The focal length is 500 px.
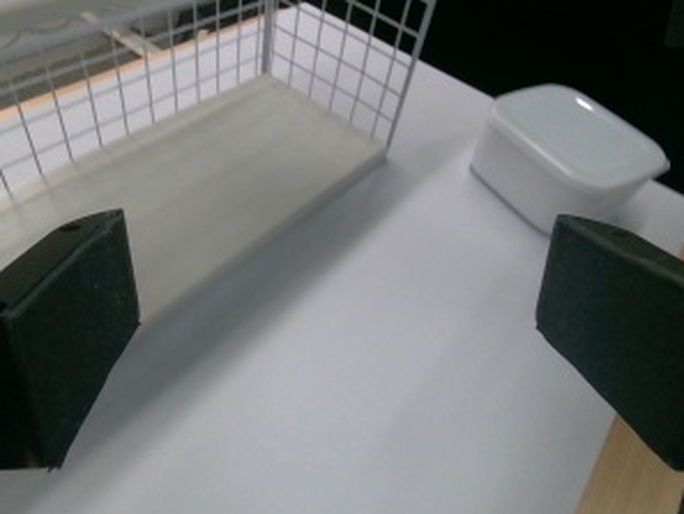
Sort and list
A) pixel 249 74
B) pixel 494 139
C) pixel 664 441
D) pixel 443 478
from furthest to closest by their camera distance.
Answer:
pixel 249 74
pixel 494 139
pixel 443 478
pixel 664 441

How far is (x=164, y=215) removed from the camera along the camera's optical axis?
0.35 meters

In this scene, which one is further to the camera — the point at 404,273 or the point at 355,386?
the point at 404,273

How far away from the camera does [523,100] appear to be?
44.0 cm

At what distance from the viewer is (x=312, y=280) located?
13.90 inches

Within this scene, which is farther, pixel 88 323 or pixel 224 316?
pixel 224 316

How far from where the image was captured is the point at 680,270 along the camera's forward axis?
0.08 m

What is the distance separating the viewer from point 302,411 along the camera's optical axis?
28.9cm

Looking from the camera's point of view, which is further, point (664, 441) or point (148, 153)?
point (148, 153)

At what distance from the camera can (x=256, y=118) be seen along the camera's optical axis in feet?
1.44

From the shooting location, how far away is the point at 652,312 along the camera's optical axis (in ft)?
0.26

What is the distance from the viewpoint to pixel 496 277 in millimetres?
389

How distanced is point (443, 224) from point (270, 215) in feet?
0.47

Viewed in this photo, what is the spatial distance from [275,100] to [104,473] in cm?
34.2

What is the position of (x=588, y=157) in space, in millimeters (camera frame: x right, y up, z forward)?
(190, 77, 400)

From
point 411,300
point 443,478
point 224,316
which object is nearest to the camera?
point 443,478

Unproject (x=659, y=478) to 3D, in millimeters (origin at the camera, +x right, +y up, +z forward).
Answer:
(187, -130, 309)

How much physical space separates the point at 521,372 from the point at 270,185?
0.22m

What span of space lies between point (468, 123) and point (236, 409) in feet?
1.24

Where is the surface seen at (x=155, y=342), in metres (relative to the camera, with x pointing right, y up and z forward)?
(-0.114, -0.052, 0.298)

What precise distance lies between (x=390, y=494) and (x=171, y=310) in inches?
6.50

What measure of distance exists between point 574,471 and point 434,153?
11.37 inches

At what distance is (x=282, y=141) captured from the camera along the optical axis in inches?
16.72
